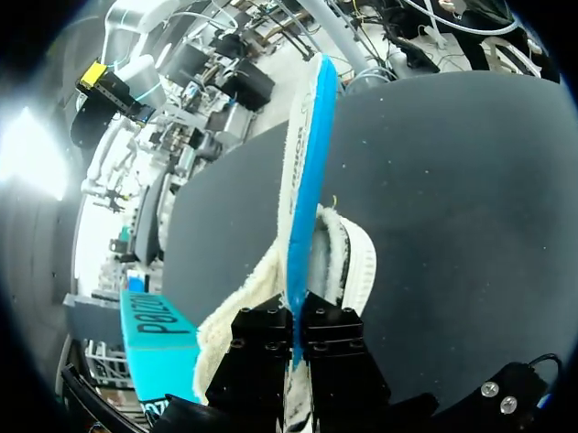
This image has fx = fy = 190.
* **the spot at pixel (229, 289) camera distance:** 10.4 inches.
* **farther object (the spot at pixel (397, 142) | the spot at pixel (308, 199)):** The spot at pixel (397, 142).
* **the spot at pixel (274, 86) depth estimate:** 77.4 inches.
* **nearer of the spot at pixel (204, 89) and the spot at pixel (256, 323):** The spot at pixel (256, 323).
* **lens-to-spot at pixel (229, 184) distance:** 13.6 inches.
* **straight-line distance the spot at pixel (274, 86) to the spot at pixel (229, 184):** 87.6 inches.
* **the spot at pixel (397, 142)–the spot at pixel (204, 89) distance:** 87.4 inches.
